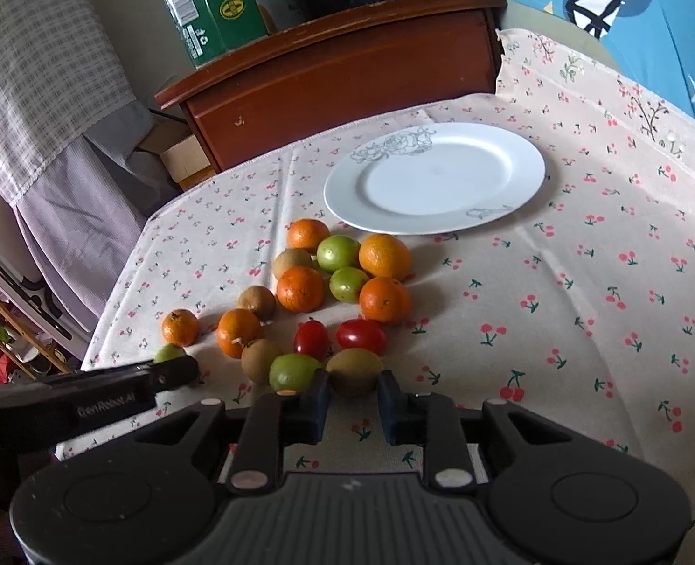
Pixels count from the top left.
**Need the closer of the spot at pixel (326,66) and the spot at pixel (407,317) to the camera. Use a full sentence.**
In the comparison between the spot at pixel (326,66) and the spot at pixel (407,317), the closer to the camera is the spot at pixel (407,317).

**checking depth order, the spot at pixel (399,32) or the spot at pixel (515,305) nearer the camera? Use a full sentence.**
Of the spot at pixel (399,32) and the spot at pixel (515,305), the camera is closer to the spot at pixel (515,305).

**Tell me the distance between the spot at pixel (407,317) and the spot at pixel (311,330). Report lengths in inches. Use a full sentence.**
The real-world distance between the spot at pixel (407,317) and the spot at pixel (311,330) is approximately 2.3 in.

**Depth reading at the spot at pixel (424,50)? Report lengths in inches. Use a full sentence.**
In this image, the depth of the spot at pixel (424,50) is roughly 14.9 in.

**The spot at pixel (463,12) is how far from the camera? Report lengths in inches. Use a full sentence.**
The spot at pixel (463,12) appears at a camera distance of 13.2 in.

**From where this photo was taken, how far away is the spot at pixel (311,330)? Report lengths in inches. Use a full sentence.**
The spot at pixel (311,330) lies at roughly 8.0 in from the camera.

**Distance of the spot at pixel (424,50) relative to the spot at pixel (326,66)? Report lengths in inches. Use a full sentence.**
The spot at pixel (326,66) and the spot at pixel (424,50) sit about 5.2 in from each other.

